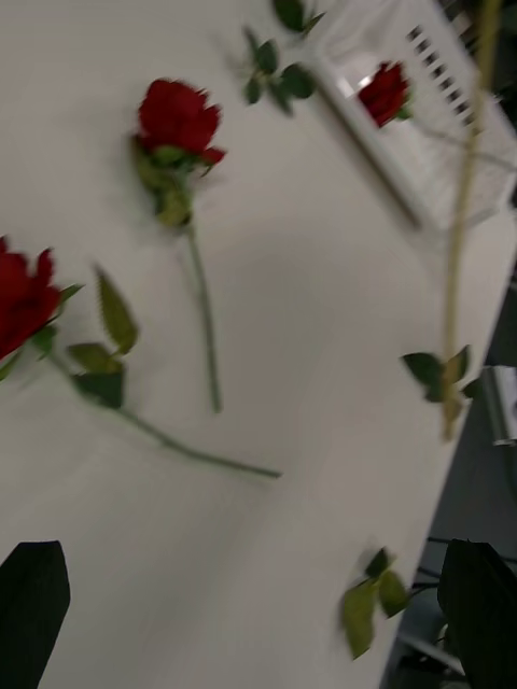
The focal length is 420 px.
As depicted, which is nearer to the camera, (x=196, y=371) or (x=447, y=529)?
(x=196, y=371)

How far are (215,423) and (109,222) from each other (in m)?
0.206

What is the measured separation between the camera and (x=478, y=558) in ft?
0.298

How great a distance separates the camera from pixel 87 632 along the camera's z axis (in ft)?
0.939

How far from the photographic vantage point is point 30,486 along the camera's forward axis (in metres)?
0.290

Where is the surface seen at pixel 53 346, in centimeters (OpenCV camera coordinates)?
(-15.6, 0.1, 32.3)

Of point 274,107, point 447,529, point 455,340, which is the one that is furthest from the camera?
point 447,529

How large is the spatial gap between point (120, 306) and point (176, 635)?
251 mm

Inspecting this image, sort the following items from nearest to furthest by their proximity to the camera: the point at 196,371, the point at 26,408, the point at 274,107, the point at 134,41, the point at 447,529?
1. the point at 26,408
2. the point at 196,371
3. the point at 134,41
4. the point at 274,107
5. the point at 447,529

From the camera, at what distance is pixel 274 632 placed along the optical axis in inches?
14.26

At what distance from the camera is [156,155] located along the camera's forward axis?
0.385 metres

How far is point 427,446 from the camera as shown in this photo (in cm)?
55.2

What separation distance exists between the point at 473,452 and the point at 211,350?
76.46 inches

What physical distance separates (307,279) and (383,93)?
1.106ft

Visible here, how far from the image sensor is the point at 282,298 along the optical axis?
475mm

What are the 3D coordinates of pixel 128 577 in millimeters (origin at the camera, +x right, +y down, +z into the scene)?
(-94, 172, 310)

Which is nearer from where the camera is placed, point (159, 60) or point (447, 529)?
point (159, 60)

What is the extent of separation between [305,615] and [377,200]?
55.6 cm

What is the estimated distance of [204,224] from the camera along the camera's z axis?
0.440m

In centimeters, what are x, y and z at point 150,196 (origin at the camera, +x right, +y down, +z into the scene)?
(-10.3, -14.5, 41.0)

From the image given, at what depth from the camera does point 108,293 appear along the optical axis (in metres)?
0.278

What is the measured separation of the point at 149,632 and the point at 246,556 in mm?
96

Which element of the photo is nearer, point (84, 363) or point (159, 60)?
point (84, 363)
